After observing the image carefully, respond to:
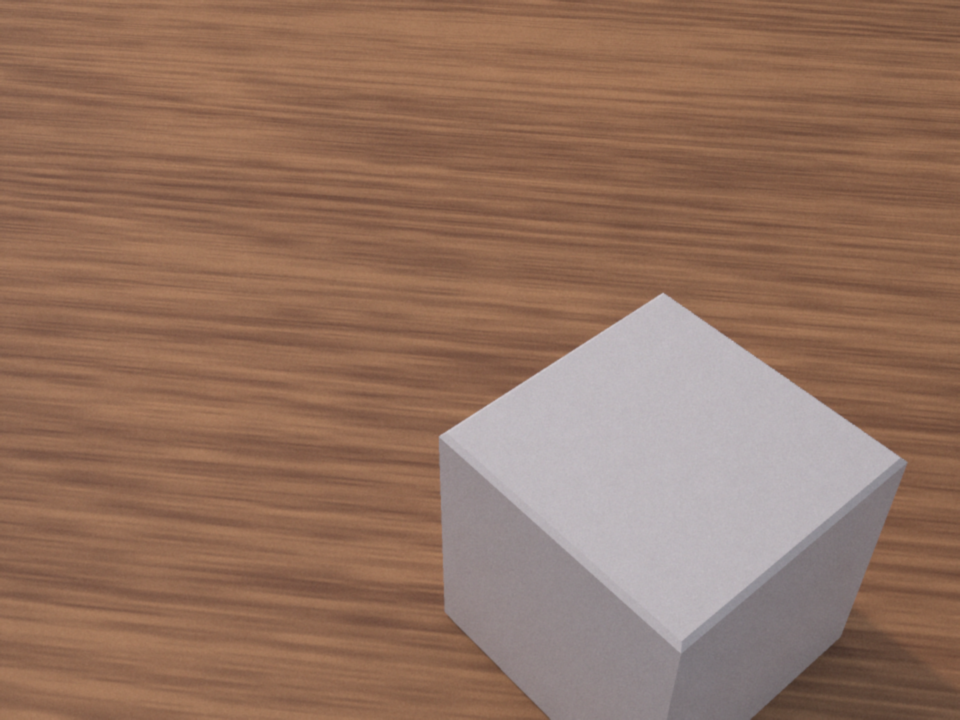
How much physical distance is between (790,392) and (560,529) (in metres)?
0.048

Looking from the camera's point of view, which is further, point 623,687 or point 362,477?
point 362,477

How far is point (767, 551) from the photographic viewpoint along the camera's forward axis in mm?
179

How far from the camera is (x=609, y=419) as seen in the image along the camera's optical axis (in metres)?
0.197

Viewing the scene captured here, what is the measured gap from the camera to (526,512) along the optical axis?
0.185 metres

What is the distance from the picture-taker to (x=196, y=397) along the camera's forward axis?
0.891 feet

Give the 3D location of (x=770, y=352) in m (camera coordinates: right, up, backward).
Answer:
(0.066, 0.002, -0.282)

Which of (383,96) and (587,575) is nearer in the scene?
(587,575)

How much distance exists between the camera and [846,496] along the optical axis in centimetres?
18.6

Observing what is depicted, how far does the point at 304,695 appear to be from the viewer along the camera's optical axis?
221mm

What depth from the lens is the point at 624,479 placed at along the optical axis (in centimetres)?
18.9

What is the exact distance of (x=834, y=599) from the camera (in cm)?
20.9

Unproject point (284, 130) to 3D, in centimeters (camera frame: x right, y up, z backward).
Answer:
(-5.4, 6.4, -34.3)

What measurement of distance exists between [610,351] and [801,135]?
16.1 cm

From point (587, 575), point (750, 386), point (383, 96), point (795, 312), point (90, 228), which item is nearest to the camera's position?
point (587, 575)
